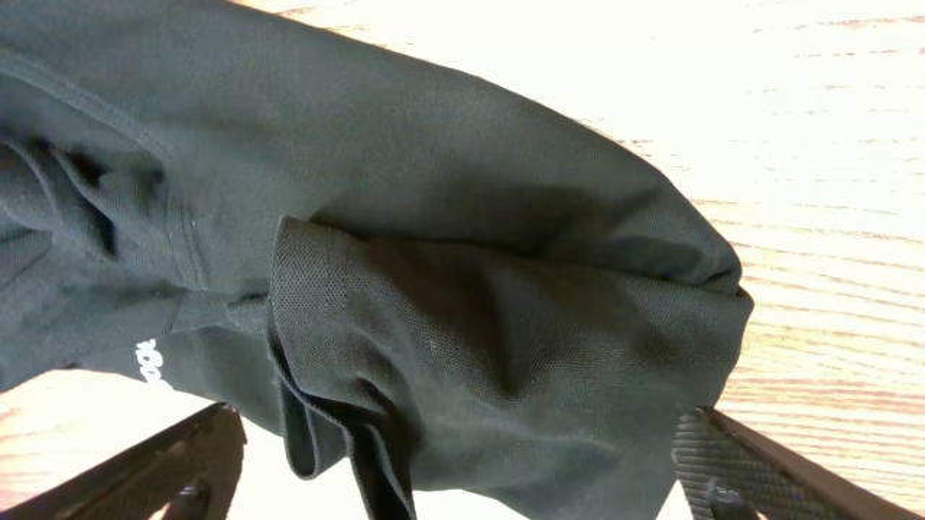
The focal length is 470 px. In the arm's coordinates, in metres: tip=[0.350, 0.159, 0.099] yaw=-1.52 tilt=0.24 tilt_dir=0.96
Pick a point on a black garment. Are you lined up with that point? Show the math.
Black garment: at (286, 195)
Spot straight below the gripper: (494, 315)
Gap right in the image ≈ -0.084 m
Gap up in the image ≈ 0.032 m
Image right, in the arm's axes = (cos(yaw), sin(yaw)) = (cos(-1.52), sin(-1.52)) = (0.051, -0.999)
Image up, in the arm's axes = (-sin(yaw), cos(yaw)) = (0.999, 0.051)
Move = gap right × image right + gap up × image up = -0.084 × (0.051, -0.999) + 0.032 × (0.999, 0.051) = (0.028, 0.086) m
Target = tip + move = (0.350, 0.159) + (0.028, 0.086) = (0.378, 0.245) m
Distance to move = √(0.028² + 0.086²) = 0.090 m
Lined up (within 0.02 m)? 0.090 ≥ 0.02, so no
